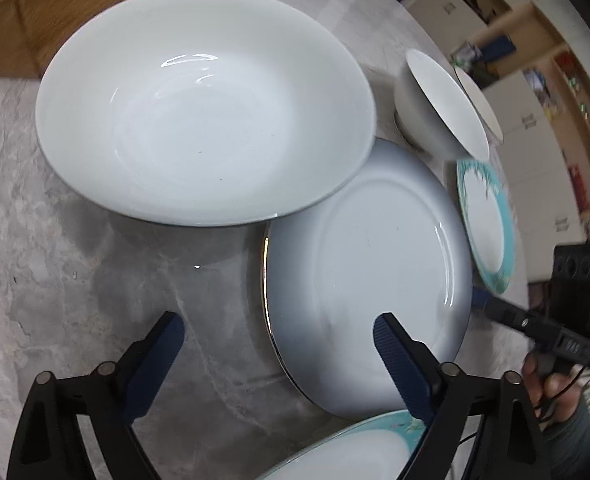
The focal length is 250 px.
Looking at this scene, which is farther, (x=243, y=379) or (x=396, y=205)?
(x=396, y=205)

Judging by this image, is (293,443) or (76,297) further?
(293,443)

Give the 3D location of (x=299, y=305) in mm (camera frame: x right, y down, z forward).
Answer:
(2, 32, 123)

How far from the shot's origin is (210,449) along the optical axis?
90mm

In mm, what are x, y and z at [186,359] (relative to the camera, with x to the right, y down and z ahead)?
(-47, 53, 96)

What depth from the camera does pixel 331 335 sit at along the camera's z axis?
128mm

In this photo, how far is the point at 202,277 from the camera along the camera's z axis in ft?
0.351

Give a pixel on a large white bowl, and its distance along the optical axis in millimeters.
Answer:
(203,104), 122 millimeters

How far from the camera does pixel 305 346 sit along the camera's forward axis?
12.1cm

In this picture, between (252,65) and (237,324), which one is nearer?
(237,324)

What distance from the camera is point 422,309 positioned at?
163 millimetres

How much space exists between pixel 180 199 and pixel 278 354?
0.284ft

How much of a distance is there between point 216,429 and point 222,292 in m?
0.070

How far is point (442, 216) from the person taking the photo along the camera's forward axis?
194mm

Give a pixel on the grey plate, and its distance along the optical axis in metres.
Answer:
(368, 278), 0.145 metres

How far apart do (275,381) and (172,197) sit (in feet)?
0.331

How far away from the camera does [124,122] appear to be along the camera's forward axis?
10.1 centimetres

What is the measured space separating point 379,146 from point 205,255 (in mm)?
143

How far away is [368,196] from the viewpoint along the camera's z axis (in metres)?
0.157
